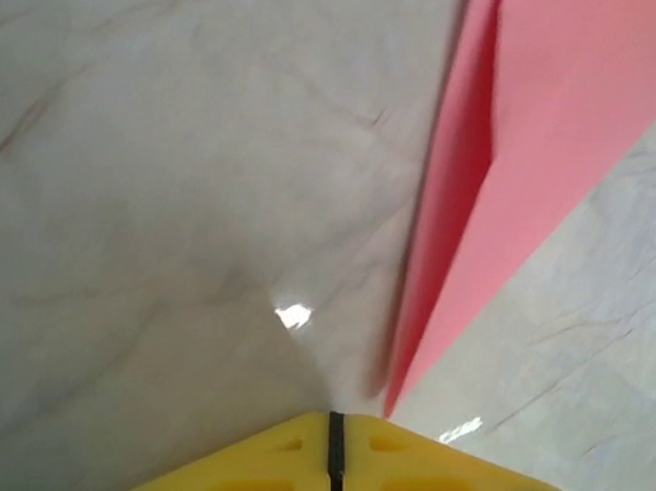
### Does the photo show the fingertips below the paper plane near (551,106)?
Yes.

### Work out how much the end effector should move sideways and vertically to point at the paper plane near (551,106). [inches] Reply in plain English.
Correction is 1.6 in to the right and 1.9 in up.

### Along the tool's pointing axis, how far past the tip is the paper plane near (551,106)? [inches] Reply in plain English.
1.5 in forward.

